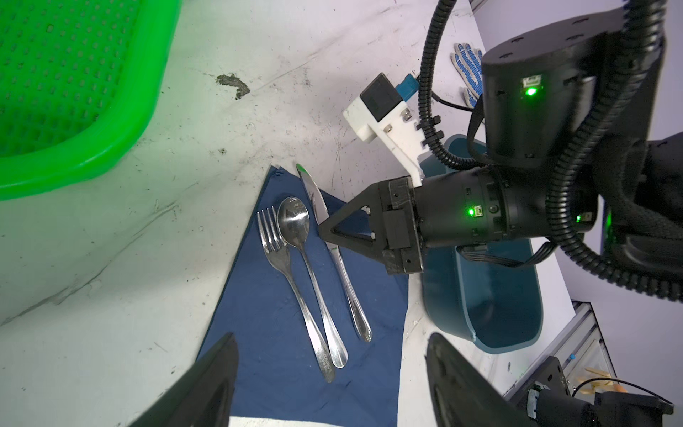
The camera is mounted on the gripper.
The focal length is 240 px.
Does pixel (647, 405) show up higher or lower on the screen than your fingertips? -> Lower.
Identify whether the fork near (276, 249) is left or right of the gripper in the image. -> Left.
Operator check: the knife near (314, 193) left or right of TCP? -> Left.
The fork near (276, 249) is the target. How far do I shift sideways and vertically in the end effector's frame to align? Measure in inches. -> 2.2 inches to the left, 1.9 inches down.
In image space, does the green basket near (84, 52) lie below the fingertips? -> No.
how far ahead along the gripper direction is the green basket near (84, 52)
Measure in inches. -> About 6.6 inches.
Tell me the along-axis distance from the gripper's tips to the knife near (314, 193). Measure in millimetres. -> About 185 millimetres.
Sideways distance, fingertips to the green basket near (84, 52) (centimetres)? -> 20.1 centimetres to the left.
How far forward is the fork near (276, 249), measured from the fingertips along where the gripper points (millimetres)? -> About 132 millimetres.
